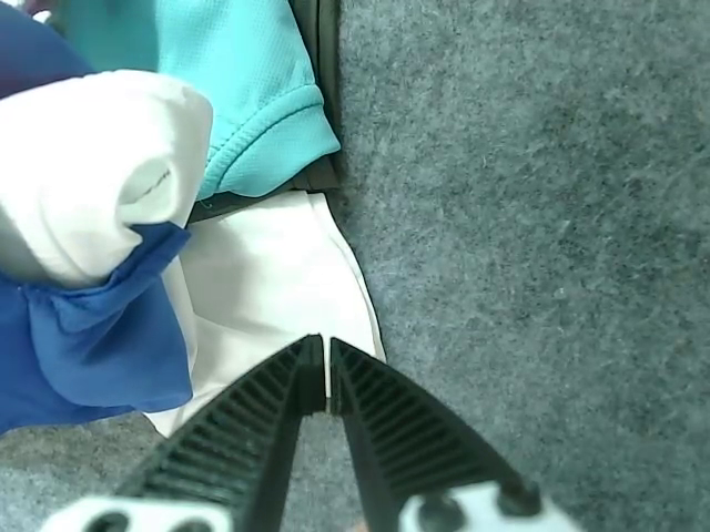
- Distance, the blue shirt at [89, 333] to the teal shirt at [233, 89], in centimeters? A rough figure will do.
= 11
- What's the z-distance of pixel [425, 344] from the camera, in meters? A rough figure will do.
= 0.24
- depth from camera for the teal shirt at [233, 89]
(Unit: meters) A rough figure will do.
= 0.20
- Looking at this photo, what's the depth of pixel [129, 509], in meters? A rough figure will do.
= 0.07
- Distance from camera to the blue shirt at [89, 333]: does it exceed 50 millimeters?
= yes
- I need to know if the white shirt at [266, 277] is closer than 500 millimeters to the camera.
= yes
